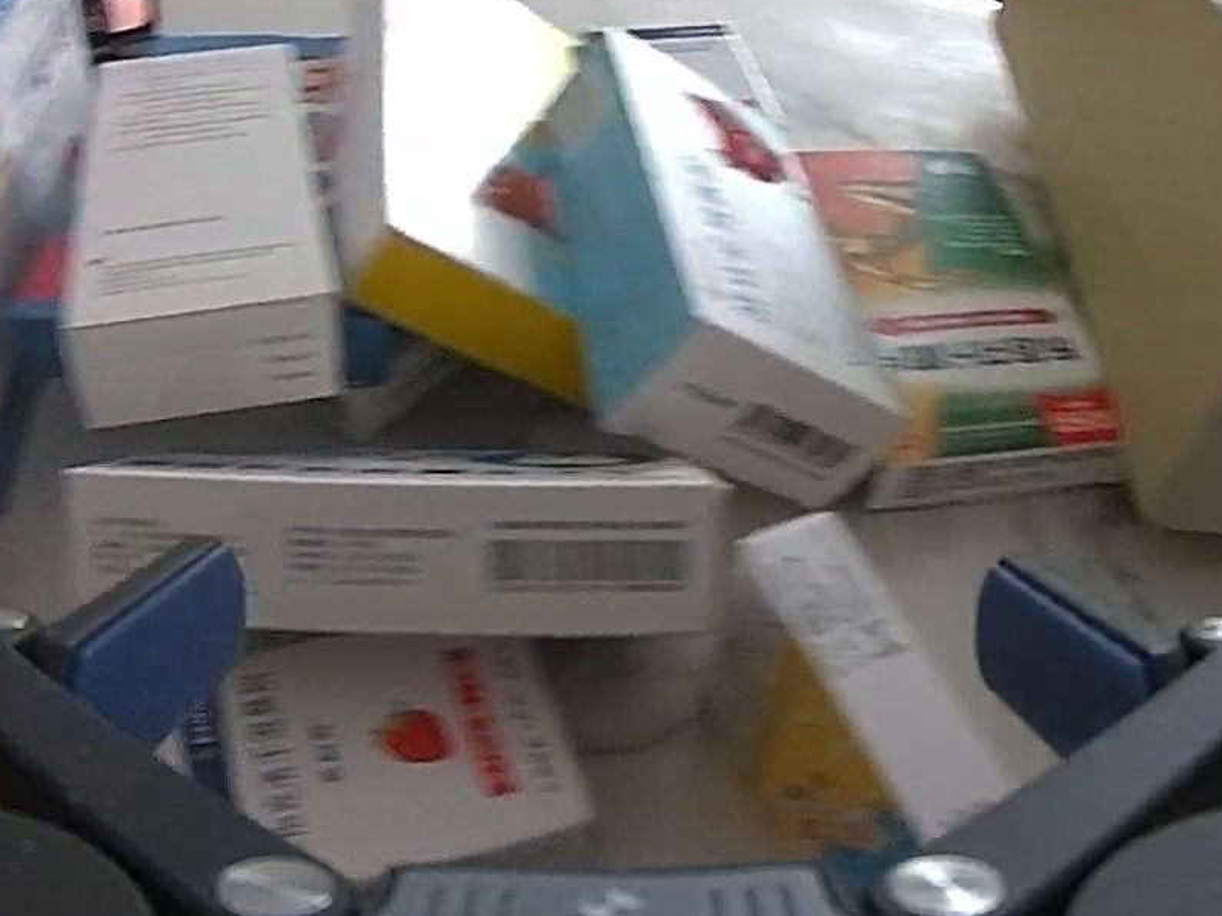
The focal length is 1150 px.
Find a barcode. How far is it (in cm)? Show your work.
Position in the image: (512, 561)
Edges: (486, 562), (689, 565)
Size in pixels = sqrt((689 - 486)**2 + (565 - 562)**2) = 203 px
Actual size ~ 3.8 cm
Depth = focal length * actual size / size in pixels = 1150 * 3.8 / 203 = 21.5 cm
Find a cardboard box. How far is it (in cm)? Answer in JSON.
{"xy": [368, 541], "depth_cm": 20.7}
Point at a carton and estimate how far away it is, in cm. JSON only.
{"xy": [197, 285], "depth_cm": 24.3}
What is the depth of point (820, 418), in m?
0.28
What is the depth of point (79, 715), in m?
0.08
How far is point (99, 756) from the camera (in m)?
0.07
